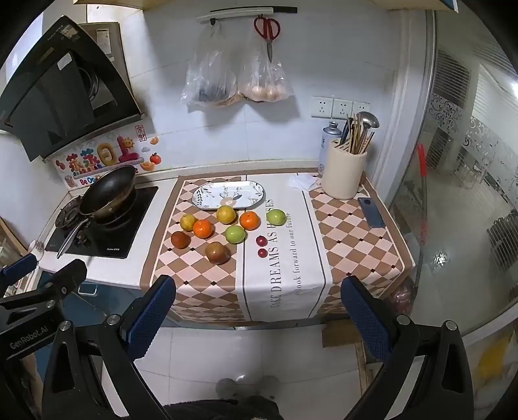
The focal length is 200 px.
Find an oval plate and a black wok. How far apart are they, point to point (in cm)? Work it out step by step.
Oval plate: at (238, 194), depth ~ 77.3 cm
Black wok: at (108, 193), depth ~ 74.2 cm
Gap in the image plane ~ 62.2 cm
Depth gap = 77.3 - 74.2 = 3.1 cm
Straight-line distance = sqrt(gap in the image plane**2 + depth gap**2) = sqrt(62.2**2 + 3.1**2) = 62.3 cm
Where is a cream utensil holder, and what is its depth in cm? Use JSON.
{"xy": [344, 166], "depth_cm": 63.4}
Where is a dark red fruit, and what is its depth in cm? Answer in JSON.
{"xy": [261, 241], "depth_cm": 60.5}
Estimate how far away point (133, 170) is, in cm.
71.0
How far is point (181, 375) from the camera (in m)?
0.89
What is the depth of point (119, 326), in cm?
6.1
